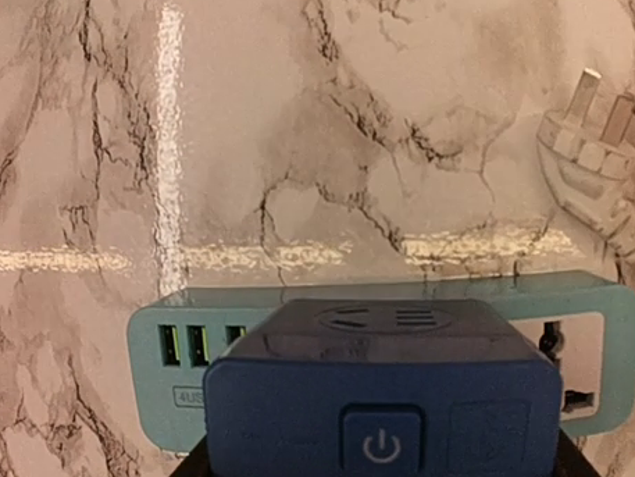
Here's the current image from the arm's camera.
(1) If this image were mirrored left-to-right, would the plug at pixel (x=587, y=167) then be to the right or left of the teal power strip?
Solution: Left
(2) To shift a zoomed-in viewing window from the plug over to the dark blue cube adapter, would the window move right or left?
Solution: Left
(3) To make 'the dark blue cube adapter is ___ the camera than the plug' false, which would you put in the blank, closer to or farther from?
Solution: Farther from
(4) In the horizontal range covered by the teal power strip and the dark blue cube adapter, is the teal power strip at the right or left end?
Solution: Left
